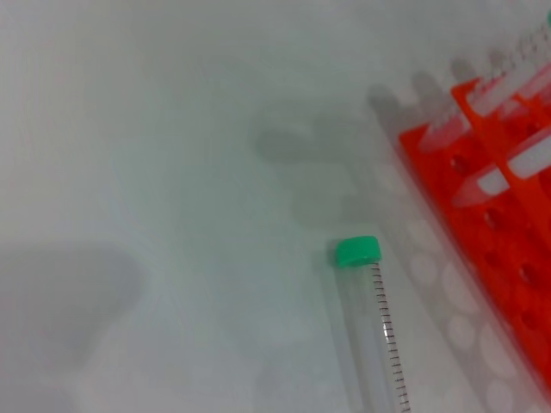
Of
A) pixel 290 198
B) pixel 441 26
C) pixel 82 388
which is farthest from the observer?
pixel 441 26

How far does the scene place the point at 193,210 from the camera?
0.763 feet

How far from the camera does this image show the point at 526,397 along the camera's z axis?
0.266m

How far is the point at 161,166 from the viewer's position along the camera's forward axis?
0.770ft

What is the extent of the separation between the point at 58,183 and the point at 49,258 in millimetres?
32

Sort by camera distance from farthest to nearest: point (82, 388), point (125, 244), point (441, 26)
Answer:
1. point (441, 26)
2. point (125, 244)
3. point (82, 388)

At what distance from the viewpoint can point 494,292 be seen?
27.4 cm

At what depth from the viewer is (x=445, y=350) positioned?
0.257 metres

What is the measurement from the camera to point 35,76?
0.228 metres

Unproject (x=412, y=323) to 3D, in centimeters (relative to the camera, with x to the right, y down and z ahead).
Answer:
(6.9, 5.6, 25.6)

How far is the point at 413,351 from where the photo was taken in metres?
0.250

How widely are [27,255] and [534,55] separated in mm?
216

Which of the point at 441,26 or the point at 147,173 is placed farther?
the point at 441,26

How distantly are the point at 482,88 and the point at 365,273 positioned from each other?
102 millimetres

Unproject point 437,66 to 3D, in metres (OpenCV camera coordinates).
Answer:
(0.107, -0.090, 0.335)

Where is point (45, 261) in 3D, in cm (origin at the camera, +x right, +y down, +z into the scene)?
(-8.5, 2.0, 20.0)

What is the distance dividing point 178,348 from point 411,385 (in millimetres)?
110

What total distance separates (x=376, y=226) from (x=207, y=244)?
92 mm

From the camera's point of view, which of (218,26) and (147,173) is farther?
(218,26)

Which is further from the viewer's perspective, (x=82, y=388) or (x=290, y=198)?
(x=290, y=198)

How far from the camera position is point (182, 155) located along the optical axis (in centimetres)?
24.1

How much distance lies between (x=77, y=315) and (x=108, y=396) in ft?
0.103

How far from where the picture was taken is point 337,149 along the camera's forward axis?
279mm
